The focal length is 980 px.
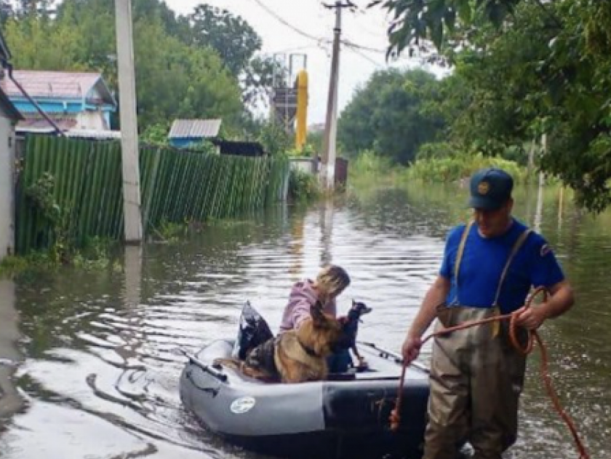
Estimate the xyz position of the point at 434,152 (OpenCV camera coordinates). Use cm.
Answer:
(932, -554, 7143)

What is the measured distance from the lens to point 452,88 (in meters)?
22.0

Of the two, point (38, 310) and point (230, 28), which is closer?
point (38, 310)

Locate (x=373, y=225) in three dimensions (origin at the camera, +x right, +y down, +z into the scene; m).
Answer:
(1.91, -0.11, 27.77)

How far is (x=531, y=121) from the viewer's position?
18.5m

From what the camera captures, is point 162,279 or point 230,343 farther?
point 162,279

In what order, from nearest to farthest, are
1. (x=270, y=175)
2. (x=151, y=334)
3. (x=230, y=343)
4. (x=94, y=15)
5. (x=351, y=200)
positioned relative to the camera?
(x=230, y=343) → (x=151, y=334) → (x=270, y=175) → (x=351, y=200) → (x=94, y=15)

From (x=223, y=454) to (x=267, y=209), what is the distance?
87.5ft

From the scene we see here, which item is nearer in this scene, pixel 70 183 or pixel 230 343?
pixel 230 343

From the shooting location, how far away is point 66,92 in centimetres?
3206

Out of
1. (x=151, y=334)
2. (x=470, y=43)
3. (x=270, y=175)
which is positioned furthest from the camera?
(x=270, y=175)

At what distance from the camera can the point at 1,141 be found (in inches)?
550

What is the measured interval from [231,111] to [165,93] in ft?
19.5

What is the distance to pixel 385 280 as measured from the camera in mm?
15628

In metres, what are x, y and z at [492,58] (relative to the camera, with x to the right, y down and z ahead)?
(3.46, -3.17, 18.43)

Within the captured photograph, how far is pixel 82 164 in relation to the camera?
674 inches

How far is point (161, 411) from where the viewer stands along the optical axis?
7769 millimetres

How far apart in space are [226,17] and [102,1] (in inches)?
676

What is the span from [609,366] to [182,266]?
28.2 ft

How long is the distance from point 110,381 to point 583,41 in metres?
4.84

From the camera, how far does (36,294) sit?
12.7m

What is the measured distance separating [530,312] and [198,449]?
2680 mm

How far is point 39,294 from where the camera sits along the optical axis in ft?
41.7
